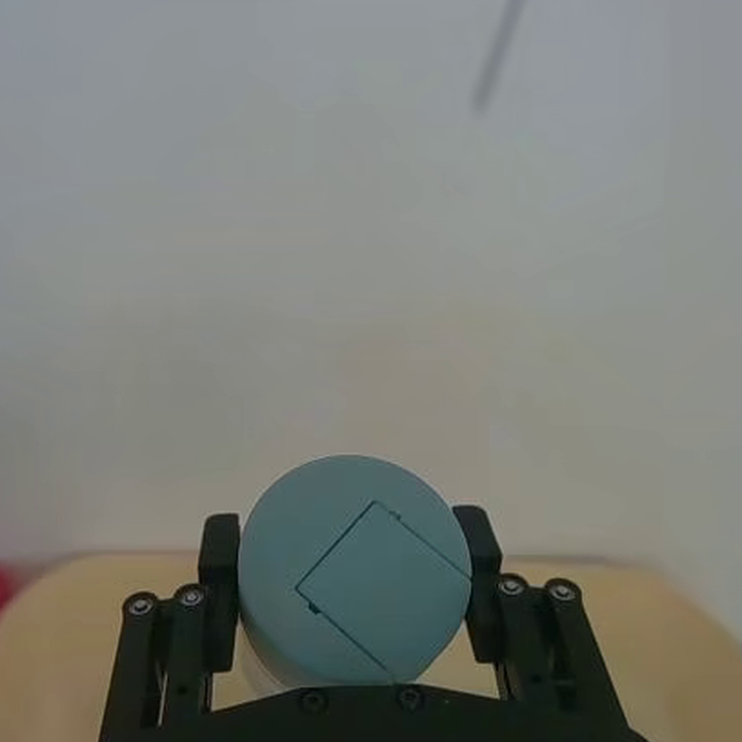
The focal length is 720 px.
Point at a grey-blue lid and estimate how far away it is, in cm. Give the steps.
Pixel: (351, 562)
Endpoints: (239, 571), (471, 571)
Size in pixels = 471 - 239 = 232 px
Physical size ≈ 4.8 cm
Distance = focal length · physical size / size in pixels = 720 · 4.8 / 232 = 14.9 cm
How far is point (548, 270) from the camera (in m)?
0.281
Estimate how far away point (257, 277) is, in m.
0.283
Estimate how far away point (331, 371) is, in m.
0.310
